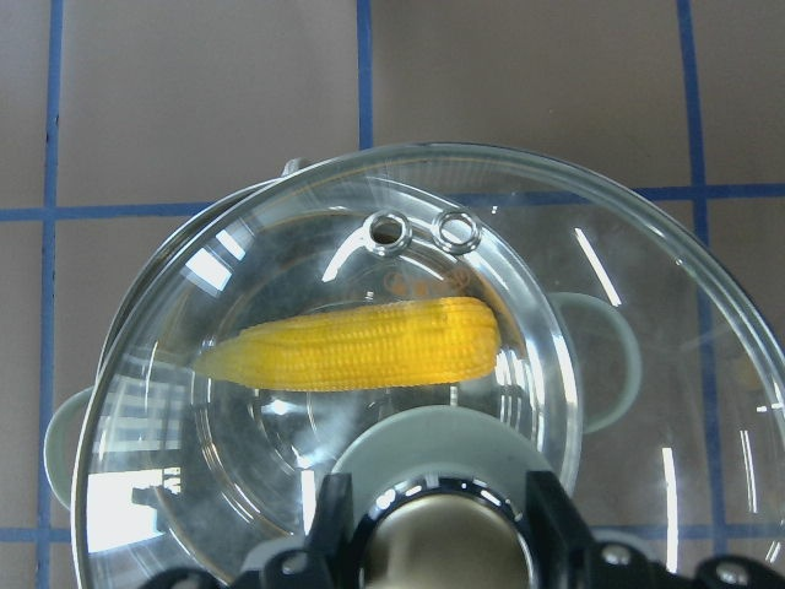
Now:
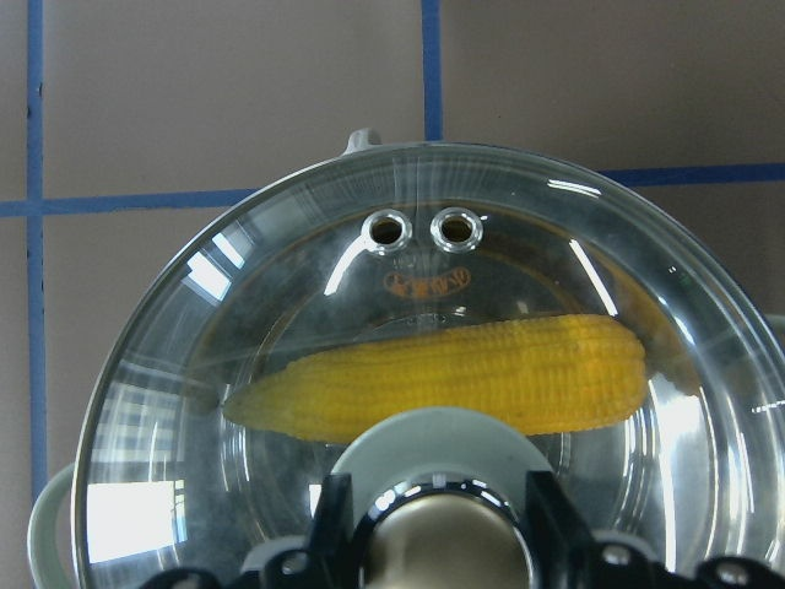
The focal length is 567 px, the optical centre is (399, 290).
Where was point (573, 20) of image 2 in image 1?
[477, 74]
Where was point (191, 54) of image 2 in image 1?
[178, 95]
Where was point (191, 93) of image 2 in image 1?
[177, 126]
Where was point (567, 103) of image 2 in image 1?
[470, 139]
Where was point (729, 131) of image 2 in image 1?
[596, 163]
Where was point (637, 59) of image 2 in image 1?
[525, 105]
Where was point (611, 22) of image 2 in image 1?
[506, 76]
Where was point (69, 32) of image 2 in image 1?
[81, 75]
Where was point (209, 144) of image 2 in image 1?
[189, 165]
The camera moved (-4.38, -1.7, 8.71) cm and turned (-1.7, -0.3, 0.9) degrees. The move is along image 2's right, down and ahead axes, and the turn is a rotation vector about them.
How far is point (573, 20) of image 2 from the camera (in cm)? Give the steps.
Same point in image 1: (477, 74)
Lens distortion: small
With the camera's turn undone = (477, 74) rotated by (1.7, 0.3, -0.9) degrees = (477, 53)
Shift in x = 477 - 573 = -96 px
Pixels from centre = 477 - 399 = 78 px
Depth = (focal length * move right - pixels from centre * move ahead) / shift = (567 * (-4.38) - 78 * 8.71) / (-96) = (-2483.46 - 679.38) / (-96) = -3162.84 / (-96) = 32.9 cm
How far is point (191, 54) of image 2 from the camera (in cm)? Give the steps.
Same point in image 1: (178, 95)
Lens distortion: small
With the camera's turn undone = (178, 95) rotated by (1.7, 0.3, -0.9) degrees = (176, 80)
Shift in y = 80 - 54 = 26 px
Pixels from centre = 80 - 290 = -210 px
Depth = (focal length * move down - pixels from centre * move ahead) / shift = (567 * (-1.7) - (-210) * 8.71) / 26 = (-963.9 - (-1829.1)) / 26 = 865.2 / 26 = 33.3 cm
